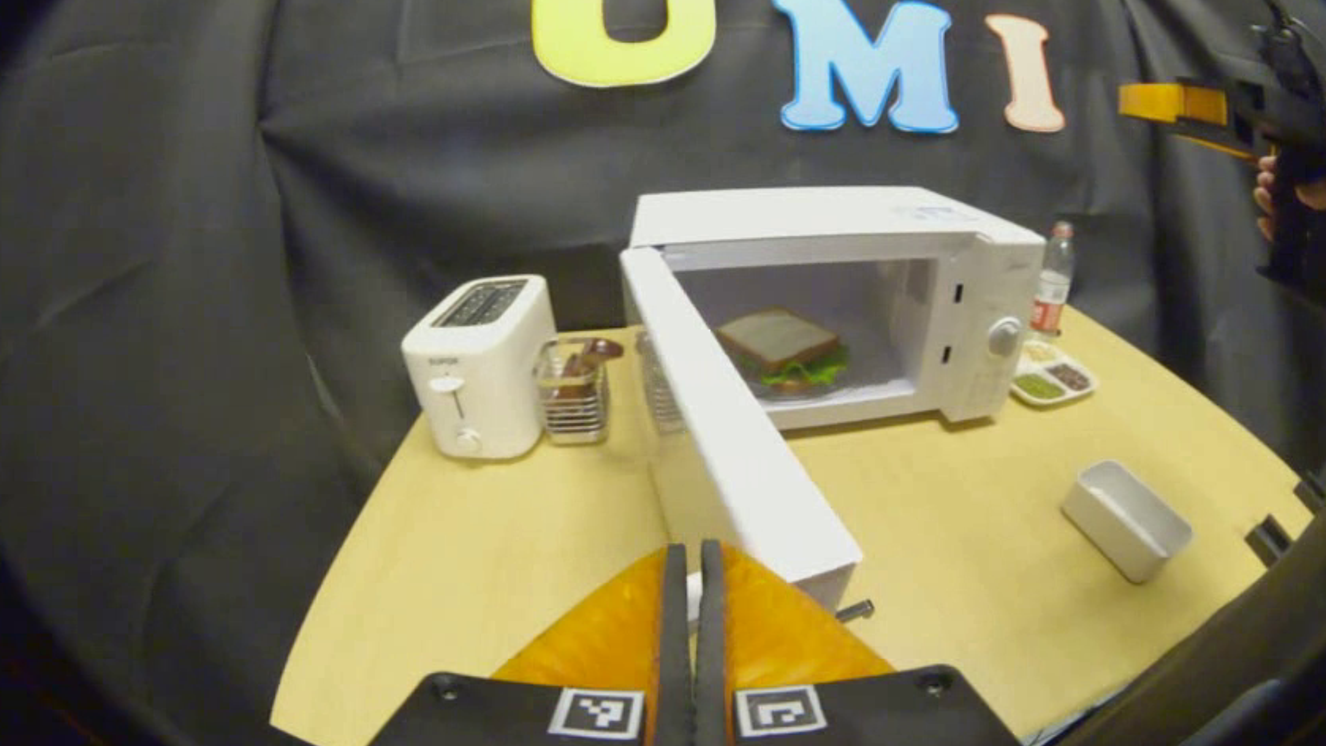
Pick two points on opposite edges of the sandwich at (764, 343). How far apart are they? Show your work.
True size ≈ 16.8 cm
Edge pixels: (724, 323), (836, 379)
Size in the image = √((836 − 724)² + (379 − 323)²) = 125 px
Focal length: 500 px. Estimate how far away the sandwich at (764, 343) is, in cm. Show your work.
Depth = focal length × true size ÷ size in the image = 500 × 16.8 ÷ 125 = 67.2 cm
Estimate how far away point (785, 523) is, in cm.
14.9
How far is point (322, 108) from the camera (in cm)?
62.5
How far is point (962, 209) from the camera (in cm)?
55.0
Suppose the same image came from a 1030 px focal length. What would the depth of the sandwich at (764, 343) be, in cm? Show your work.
Depth = focal length × true size ÷ size in the image = 1030 × 16.8 ÷ 125 = 138.4 cm
